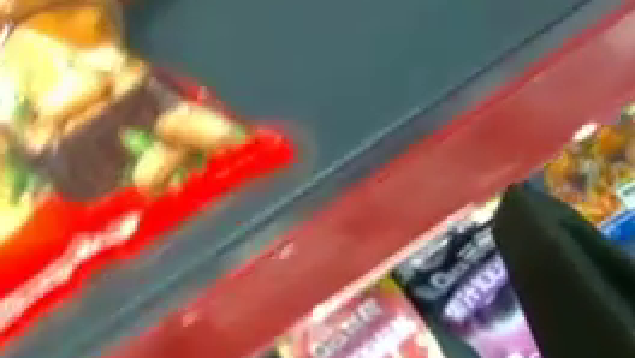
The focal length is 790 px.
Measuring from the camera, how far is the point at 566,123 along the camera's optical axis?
328mm

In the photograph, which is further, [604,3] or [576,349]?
[604,3]

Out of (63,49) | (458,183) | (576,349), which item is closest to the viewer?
(576,349)

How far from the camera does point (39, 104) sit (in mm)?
274

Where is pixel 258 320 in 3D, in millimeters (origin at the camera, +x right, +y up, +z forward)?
(-22, -54, 301)

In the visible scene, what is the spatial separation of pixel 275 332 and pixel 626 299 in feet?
0.683

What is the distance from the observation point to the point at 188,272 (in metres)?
0.296

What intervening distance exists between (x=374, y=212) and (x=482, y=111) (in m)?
0.052

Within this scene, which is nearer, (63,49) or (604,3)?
(63,49)

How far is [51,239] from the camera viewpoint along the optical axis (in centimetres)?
28.6

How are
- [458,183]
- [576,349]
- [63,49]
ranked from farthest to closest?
1. [458,183]
2. [63,49]
3. [576,349]

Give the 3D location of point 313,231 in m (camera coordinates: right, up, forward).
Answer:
(-0.002, -0.020, 0.296)

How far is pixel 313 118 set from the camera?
32.3cm

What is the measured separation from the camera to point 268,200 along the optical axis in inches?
12.07

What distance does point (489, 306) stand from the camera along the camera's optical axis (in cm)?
68.8

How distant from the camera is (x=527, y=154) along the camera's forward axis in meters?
0.325

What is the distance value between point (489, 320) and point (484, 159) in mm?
393

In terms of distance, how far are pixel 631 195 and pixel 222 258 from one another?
491 mm

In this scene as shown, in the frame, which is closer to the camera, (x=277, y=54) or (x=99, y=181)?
(x=99, y=181)

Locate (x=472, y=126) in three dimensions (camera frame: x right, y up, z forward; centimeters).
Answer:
(5.4, 1.8, 30.9)

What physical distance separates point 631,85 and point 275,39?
13.7cm

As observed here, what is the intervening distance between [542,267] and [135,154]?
19.3 cm

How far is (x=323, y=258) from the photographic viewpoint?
0.303 m
